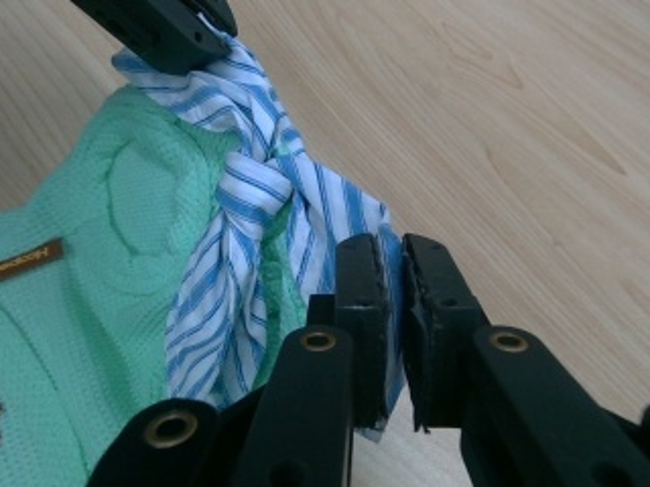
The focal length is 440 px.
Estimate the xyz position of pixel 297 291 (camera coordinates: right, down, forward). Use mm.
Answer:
(-6, 11, 102)

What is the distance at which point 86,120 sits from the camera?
0.700 feet

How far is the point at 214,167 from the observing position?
0.152 m

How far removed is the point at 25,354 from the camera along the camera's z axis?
0.171 metres

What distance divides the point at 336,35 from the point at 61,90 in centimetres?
14.3

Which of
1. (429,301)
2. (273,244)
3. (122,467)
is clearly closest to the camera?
(122,467)

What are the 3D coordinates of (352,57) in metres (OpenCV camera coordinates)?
(0.016, -0.102, 0.242)

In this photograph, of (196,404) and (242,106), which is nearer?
(196,404)

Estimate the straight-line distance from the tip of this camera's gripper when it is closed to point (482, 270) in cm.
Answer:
10.0

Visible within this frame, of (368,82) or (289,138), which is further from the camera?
(368,82)

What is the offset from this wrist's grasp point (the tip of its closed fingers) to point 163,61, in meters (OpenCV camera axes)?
(-0.064, -0.061, 0.024)

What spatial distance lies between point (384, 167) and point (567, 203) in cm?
9.3

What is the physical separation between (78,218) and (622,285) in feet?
0.786

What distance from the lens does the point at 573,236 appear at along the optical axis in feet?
0.670

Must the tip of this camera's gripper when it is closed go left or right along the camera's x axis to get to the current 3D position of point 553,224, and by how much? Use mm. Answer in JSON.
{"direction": "right", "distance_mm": 95}

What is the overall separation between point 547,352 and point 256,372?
0.229 ft

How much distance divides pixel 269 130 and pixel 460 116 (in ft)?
0.469

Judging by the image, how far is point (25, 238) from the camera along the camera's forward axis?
188mm

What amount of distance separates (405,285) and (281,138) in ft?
0.175

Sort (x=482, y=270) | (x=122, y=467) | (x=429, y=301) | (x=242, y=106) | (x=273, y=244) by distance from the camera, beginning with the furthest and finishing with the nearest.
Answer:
(x=482, y=270) → (x=242, y=106) → (x=273, y=244) → (x=429, y=301) → (x=122, y=467)

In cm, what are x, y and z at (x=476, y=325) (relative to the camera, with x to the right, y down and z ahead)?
(2.5, 1.4, 7.2)

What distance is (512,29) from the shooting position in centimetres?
26.0

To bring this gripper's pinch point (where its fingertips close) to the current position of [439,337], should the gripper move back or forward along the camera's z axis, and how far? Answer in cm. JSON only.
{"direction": "back", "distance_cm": 4.0}

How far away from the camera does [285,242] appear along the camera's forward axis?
4.16 inches

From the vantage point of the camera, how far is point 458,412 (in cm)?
7.5

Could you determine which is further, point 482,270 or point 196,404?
point 482,270

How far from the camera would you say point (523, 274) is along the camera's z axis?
195 mm
